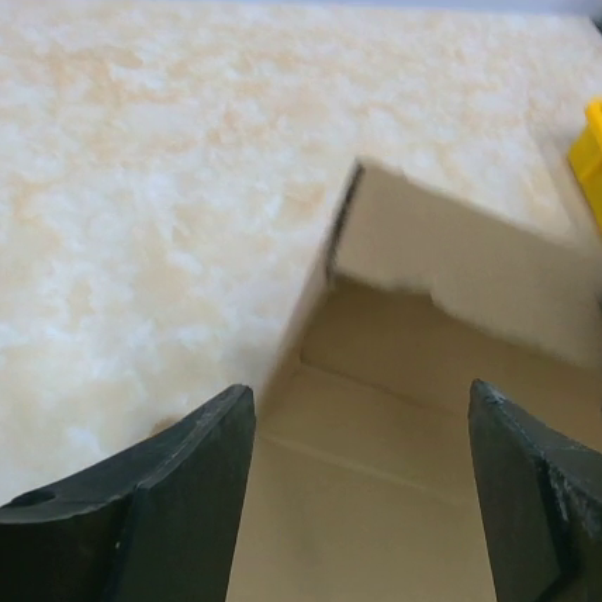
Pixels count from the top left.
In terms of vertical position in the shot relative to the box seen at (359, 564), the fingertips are further up.
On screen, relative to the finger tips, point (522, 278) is higher.
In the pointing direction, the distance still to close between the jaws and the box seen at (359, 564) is 1.8 centimeters.
